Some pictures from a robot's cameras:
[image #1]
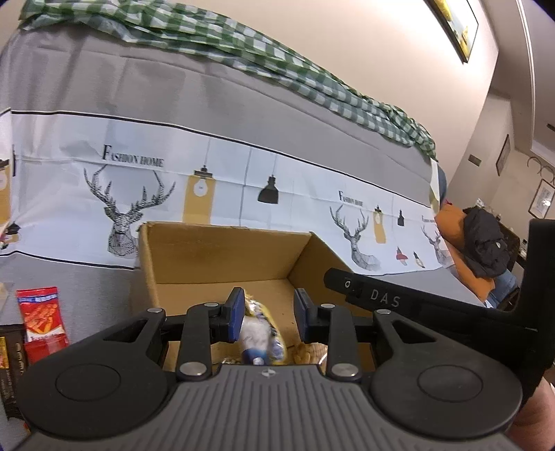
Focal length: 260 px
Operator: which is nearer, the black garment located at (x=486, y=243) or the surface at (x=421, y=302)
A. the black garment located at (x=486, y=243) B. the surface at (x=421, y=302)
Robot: B
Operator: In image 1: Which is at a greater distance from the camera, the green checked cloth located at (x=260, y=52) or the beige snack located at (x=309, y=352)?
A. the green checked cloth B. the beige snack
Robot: A
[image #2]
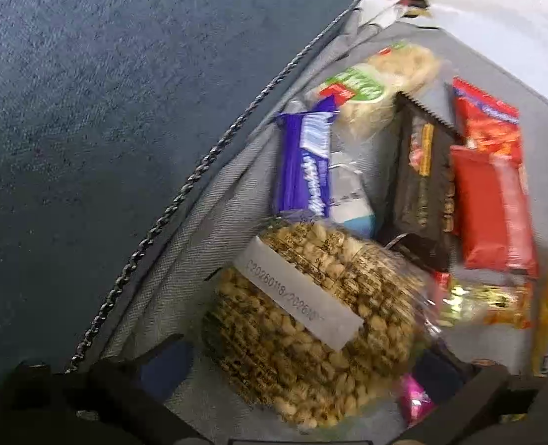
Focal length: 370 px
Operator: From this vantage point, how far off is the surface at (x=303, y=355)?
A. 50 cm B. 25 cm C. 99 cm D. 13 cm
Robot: D
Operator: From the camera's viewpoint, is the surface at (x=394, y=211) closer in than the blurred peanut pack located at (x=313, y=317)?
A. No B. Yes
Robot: A
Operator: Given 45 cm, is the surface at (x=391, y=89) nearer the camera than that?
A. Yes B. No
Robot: A
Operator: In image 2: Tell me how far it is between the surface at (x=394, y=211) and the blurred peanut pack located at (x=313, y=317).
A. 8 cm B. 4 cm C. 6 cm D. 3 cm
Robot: A
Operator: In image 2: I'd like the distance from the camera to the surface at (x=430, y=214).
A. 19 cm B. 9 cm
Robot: A
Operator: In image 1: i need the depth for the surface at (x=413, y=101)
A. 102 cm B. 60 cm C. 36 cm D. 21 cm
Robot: A
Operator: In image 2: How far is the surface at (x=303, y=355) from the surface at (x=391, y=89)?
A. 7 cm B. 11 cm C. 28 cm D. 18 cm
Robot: D
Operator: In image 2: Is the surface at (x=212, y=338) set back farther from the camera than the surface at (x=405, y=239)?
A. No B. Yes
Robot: A
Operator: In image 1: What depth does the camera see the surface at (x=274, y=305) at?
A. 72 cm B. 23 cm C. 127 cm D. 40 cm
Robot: D
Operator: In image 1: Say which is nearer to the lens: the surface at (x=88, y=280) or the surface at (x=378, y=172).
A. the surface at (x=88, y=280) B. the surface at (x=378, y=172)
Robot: A
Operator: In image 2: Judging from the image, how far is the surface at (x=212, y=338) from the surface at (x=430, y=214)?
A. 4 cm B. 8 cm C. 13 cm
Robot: C
